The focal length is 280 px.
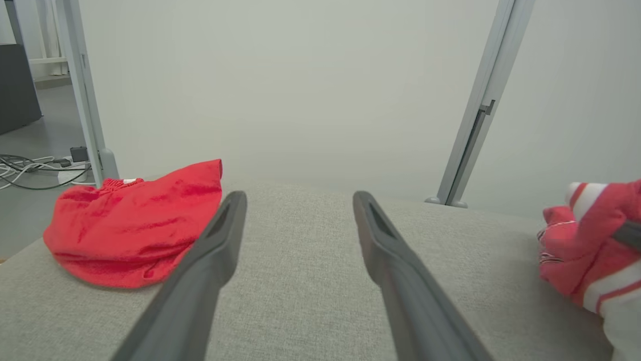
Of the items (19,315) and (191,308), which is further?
(19,315)

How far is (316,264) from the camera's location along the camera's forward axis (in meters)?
0.290

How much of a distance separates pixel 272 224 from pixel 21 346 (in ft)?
0.791

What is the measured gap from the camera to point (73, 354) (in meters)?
0.185

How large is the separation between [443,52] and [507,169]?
335 mm

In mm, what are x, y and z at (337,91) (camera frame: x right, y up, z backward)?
(42, 214, -674)

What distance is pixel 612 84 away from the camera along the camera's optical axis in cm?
59.8

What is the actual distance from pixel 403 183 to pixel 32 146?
1842 mm

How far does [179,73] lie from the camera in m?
0.697

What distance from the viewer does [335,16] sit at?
0.607 metres

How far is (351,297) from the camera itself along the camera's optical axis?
0.257m

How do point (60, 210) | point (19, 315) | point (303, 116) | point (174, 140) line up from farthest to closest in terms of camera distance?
point (174, 140) → point (303, 116) → point (60, 210) → point (19, 315)

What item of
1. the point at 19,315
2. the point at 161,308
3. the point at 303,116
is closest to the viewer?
the point at 161,308

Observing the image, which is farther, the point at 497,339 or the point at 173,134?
the point at 173,134

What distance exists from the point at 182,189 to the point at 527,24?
72.4cm

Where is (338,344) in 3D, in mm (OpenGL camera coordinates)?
(14, -127, -215)

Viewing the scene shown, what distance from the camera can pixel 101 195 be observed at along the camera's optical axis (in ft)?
1.069

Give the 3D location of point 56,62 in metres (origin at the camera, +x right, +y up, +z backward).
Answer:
(-2.532, 1.137, -2.454)

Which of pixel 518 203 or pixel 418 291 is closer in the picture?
pixel 418 291

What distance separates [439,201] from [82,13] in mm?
1050

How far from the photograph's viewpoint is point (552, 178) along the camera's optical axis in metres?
0.702

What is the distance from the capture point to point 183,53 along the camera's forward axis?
26.56 inches

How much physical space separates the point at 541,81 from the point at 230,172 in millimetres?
796
